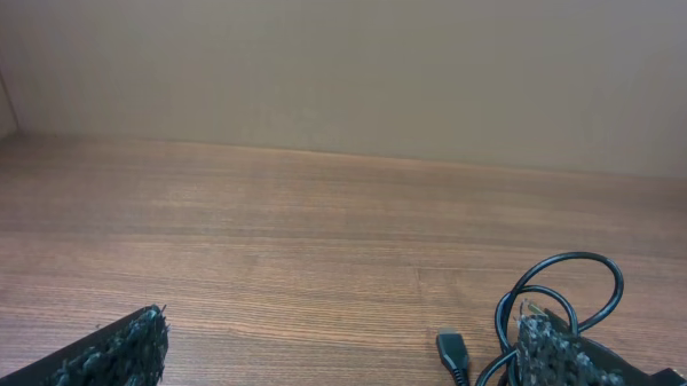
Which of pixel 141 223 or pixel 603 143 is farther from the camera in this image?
pixel 603 143

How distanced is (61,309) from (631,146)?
78.6 cm

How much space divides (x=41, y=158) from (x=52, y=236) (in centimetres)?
21.8

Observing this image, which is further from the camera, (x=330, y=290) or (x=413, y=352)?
(x=330, y=290)

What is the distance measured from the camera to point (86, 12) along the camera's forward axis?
0.533 meters

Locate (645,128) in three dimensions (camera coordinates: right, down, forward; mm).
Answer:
(487, -103, 587)

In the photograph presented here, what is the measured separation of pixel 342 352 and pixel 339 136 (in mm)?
391

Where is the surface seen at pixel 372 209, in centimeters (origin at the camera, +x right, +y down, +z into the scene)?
(3.7, 2.0, 47.1)

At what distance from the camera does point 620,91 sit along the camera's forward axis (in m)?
0.560

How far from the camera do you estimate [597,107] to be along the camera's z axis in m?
0.573

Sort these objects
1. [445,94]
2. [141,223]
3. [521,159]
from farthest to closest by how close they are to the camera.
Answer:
[521,159] → [445,94] → [141,223]

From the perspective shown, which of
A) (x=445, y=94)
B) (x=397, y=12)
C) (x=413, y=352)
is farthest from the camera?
(x=445, y=94)

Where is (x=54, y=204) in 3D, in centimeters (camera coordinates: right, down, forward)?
(-33.6, 1.3, 43.2)

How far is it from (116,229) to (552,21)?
619 millimetres

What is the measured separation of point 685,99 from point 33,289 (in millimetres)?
861

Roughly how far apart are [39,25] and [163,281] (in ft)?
1.548

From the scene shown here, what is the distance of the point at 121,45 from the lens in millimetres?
553

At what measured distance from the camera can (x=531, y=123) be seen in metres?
0.588

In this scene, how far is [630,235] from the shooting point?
0.460 m

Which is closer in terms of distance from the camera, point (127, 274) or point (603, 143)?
point (127, 274)

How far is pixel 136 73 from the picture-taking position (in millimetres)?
573

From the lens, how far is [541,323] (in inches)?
3.46

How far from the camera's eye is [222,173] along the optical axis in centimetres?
52.6
